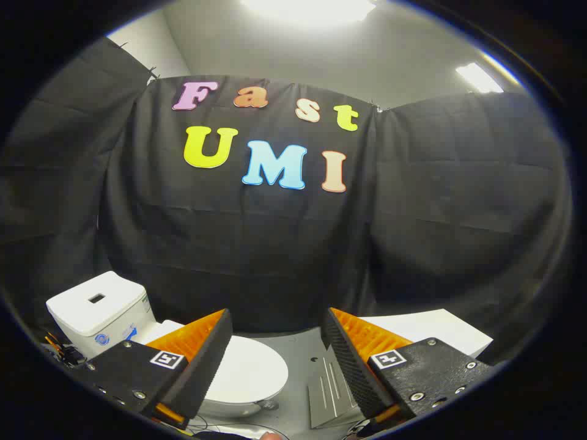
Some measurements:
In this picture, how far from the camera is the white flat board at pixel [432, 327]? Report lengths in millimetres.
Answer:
The depth is 425 millimetres.
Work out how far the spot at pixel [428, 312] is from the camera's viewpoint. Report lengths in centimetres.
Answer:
I'd estimate 51.5 centimetres.
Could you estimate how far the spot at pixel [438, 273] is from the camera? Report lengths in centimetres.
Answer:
Maybe 72.5 centimetres.
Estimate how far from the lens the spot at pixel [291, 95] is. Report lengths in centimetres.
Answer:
123.3 centimetres or so.
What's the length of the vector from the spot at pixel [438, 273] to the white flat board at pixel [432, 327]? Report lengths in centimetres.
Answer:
Somewhere around 39.6 centimetres.
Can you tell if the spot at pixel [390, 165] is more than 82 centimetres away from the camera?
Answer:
yep
